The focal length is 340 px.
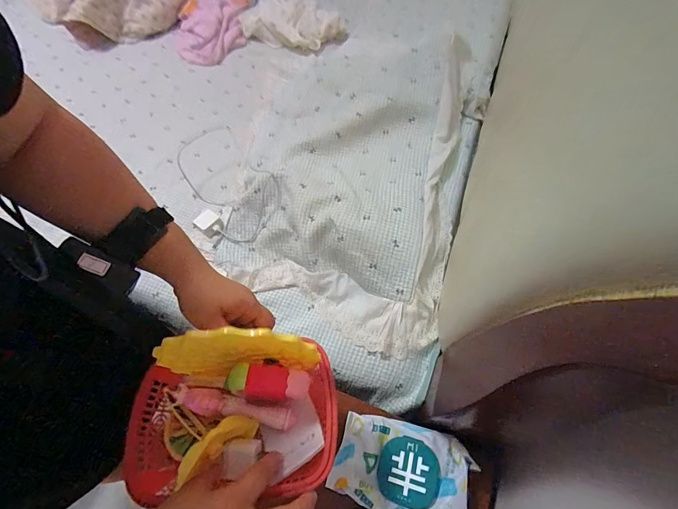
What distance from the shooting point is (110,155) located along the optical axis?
345mm

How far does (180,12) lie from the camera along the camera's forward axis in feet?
3.812

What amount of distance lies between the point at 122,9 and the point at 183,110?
1.519ft

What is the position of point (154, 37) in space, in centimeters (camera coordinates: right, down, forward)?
(-63.1, -74.2, 115.4)

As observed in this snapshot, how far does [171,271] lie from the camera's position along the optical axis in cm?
36.4

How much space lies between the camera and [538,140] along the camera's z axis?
0.841 meters

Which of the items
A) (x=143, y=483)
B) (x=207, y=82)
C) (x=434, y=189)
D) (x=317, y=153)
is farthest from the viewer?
(x=207, y=82)

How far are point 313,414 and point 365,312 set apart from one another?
272mm

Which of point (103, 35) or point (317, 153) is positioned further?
point (103, 35)

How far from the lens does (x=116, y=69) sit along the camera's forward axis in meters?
1.095

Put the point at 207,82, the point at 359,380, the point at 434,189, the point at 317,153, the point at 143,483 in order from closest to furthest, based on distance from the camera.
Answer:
1. the point at 143,483
2. the point at 359,380
3. the point at 434,189
4. the point at 317,153
5. the point at 207,82

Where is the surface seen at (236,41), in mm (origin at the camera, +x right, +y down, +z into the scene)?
(-353, -736, 1164)

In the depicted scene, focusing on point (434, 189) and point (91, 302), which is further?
point (434, 189)

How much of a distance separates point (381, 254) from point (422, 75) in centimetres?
46.8

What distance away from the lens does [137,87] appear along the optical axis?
41.86 inches

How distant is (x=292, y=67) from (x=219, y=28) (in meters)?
0.336

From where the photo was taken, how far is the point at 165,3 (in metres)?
1.144

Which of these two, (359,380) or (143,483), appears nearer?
(143,483)

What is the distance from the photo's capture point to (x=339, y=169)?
768 millimetres

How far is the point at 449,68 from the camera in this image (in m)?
0.810

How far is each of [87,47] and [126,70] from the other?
168mm

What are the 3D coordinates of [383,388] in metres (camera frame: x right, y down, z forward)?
(0.079, 0.239, 0.602)

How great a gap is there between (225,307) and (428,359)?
391mm
